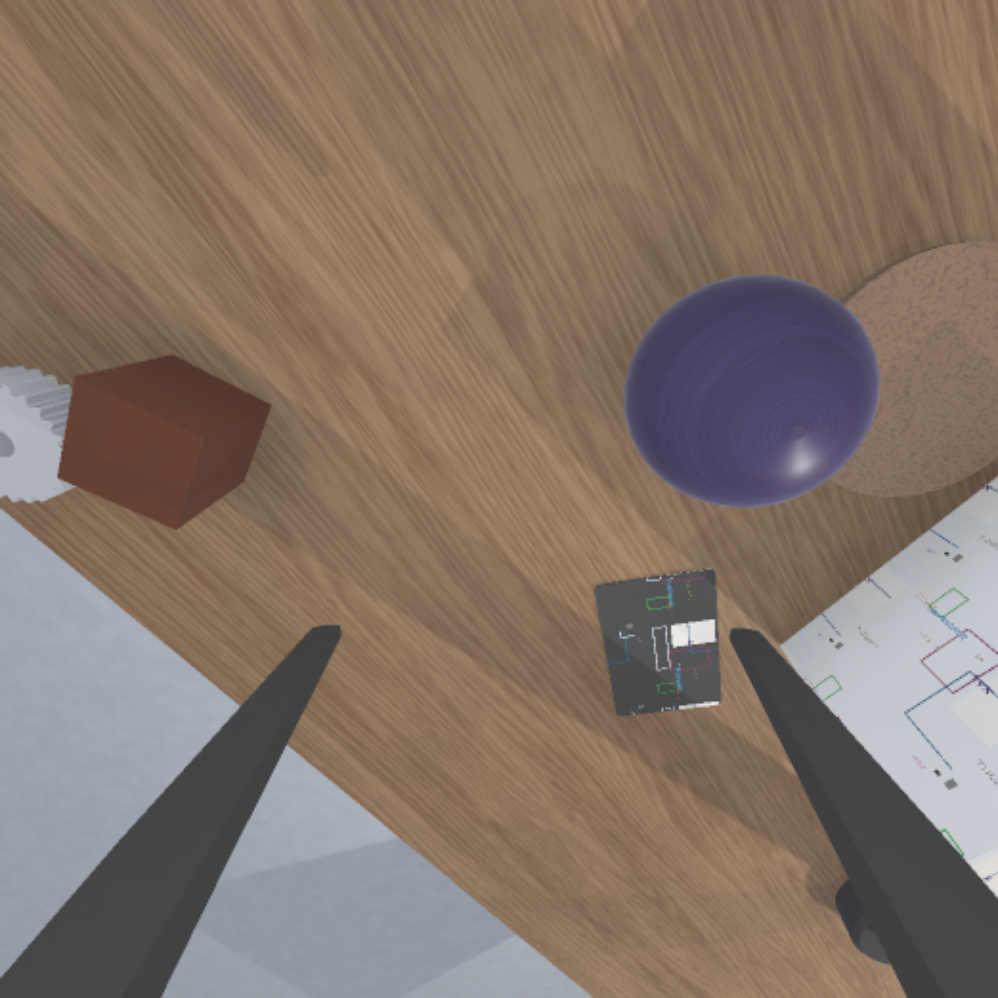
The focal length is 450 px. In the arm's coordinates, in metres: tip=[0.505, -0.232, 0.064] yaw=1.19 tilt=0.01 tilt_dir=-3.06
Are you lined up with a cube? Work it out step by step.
Cube: pixel (159, 438)
Where the gripper would land: (535, 505)
Gap right in the picture ≈ -0.115 m
Gap up in the picture ≈ 0.043 m
Picture right, in the arm's axes = (cos(yaw), sin(yaw)) = (cos(1.19), sin(1.19)) = (0.372, 0.928)
Picture up, in the arm's axes = (-sin(yaw), cos(yaw)) = (-0.928, 0.372)
Move = gap right × picture right + gap up × picture up = -0.115 × (0.372, 0.928) + 0.043 × (-0.928, 0.372) = (-0.083, -0.091) m
Goal = tip + move = (0.505, -0.232) + (-0.083, -0.091) = (0.422, -0.323) m
Length of the move = √((-0.083)² + (-0.091)²) = 0.123 m
Lined up (within 0.02 m)? 0.123 ≥ 0.02, so no
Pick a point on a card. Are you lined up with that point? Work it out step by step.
Card: pixel (662, 641)
Where the gripper would land: (535, 505)
Gap right in the picture ≈ 0.061 m
Gap up in the picture ≈ -0.074 m
Picture right, in the arm's axes = (cos(yaw), sin(yaw)) = (cos(1.19), sin(1.19)) = (0.372, 0.928)
Picture up, in the arm's axes = (-sin(yaw), cos(yaw)) = (-0.928, 0.372)
Move = gap right × picture right + gap up × picture up = 0.061 × (0.372, 0.928) + (-0.074) × (-0.928, 0.372) = (0.091, 0.029) m
Goal = tip + move = (0.505, -0.232) + (0.091, 0.029) = (0.596, -0.203) m
Length of the move = √(0.091² + 0.029²) = 0.096 m
Lined up (within 0.02 m)? 0.096 ≥ 0.02, so no
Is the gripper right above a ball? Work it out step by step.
Ball: pixel (752, 390)
Where the gripper would land: (535, 505)
Gap right in the picture ≈ 0.050 m
Gap up in the picture ≈ 0.064 m
Picture right, in the arm's axes = (cos(yaw), sin(yaw)) = (cos(1.19), sin(1.19)) = (0.372, 0.928)
Picture up, in the arm's axes = (-sin(yaw), cos(yaw)) = (-0.928, 0.372)
Move = gap right × picture right + gap up × picture up = 0.050 × (0.372, 0.928) + 0.064 × (-0.928, 0.372) = (-0.041, 0.070) m
Goal = tip + move = (0.505, -0.232) + (-0.041, 0.070) = (0.464, -0.162) m
Length of the move = √((-0.041)² + 0.070²) = 0.081 m
Lined up (within 0.02 m)? 0.081 ≥ 0.02, so no
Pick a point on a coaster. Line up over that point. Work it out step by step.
Coaster: pixel (954, 362)
Where the gripper would land: (535, 505)
Gap right in the picture ≈ 0.147 m
Gap up in the picture ≈ 0.060 m
Picture right, in the arm's axes = (cos(yaw), sin(yaw)) = (cos(1.19), sin(1.19)) = (0.372, 0.928)
Picture up, in the arm's axes = (-sin(yaw), cos(yaw)) = (-0.928, 0.372)
Move = gap right × picture right + gap up × picture up = 0.147 × (0.372, 0.928) + 0.060 × (-0.928, 0.372) = (-0.001, 0.159) m
Goal = tip + move = (0.505, -0.232) + (-0.001, 0.159) = (0.504, -0.073) m
Length of the move = √((-0.001)² + 0.159²) = 0.159 m
Lined up before moving (within 0.02 m)? 0.159 ≥ 0.02, so no
